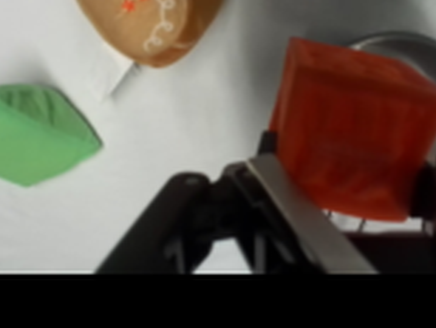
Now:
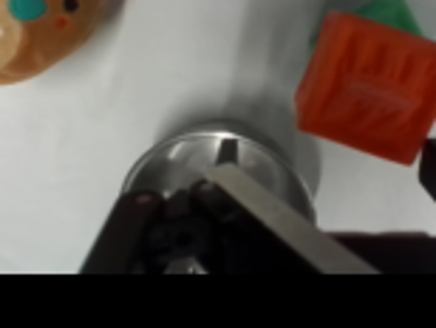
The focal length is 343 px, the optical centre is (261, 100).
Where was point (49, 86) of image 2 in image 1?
[186, 71]
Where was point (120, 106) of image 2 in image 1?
[252, 66]
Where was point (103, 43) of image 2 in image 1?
[223, 14]
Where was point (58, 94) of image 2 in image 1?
[195, 76]
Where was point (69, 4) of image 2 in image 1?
out of view
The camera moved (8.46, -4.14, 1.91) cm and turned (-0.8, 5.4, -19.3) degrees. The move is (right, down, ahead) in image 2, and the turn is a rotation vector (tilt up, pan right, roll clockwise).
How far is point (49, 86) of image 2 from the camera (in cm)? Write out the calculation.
Match in image 1: (186, 71)
Lens distortion: small
With the camera's turn undone = (186, 71) rotated by (0.8, -5.4, 19.3) degrees = (167, 36)
Parallax in x = 167 - 49 = 118 px
Pixels from centre = 167 - 261 = -94 px
Depth = (focal length * move right - pixels from centre * move ahead) / parallax = (343 * 8.46 - (-94) * 1.91) / 118 = (2901.78 - (-179.54)) / 118 = 3081.32 / 118 = 26.1 cm
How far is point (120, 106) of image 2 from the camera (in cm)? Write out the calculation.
Match in image 1: (252, 66)
Lens distortion: small
With the camera's turn undone = (252, 66) rotated by (0.8, -5.4, 19.3) degrees = (233, 55)
Parallax in x = 233 - 120 = 113 px
Pixels from centre = 233 - 261 = -28 px
Depth = (focal length * move right - pixels from centre * move ahead) / parallax = (343 * 8.46 - (-28) * 1.91) / 113 = (2901.78 - (-53.48)) / 113 = 2955.26 / 113 = 26.2 cm
